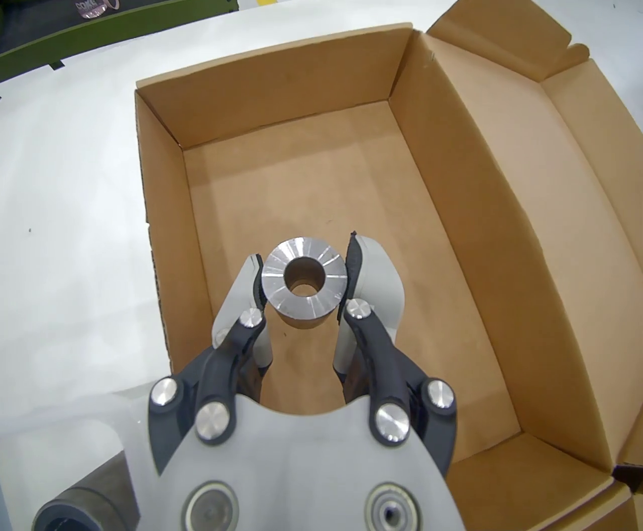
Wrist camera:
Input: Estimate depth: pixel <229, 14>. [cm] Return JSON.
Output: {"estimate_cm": 26.0}
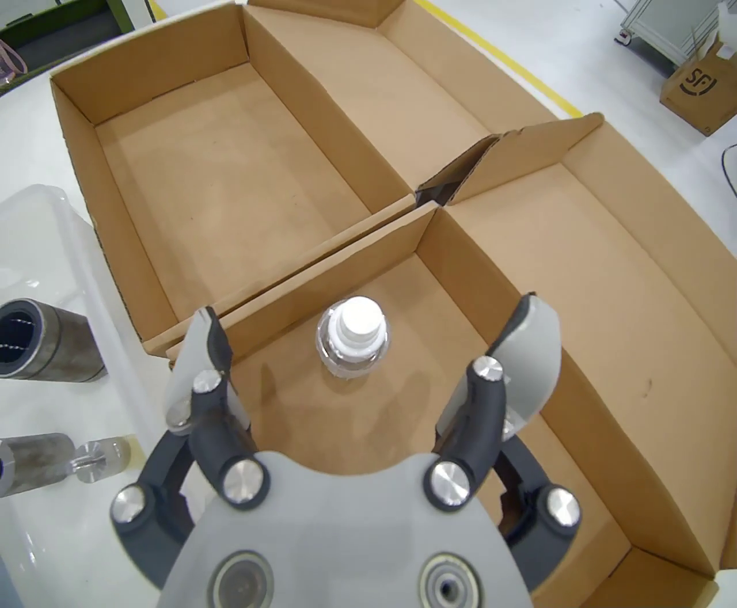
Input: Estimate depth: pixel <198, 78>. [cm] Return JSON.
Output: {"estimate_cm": 32.0}
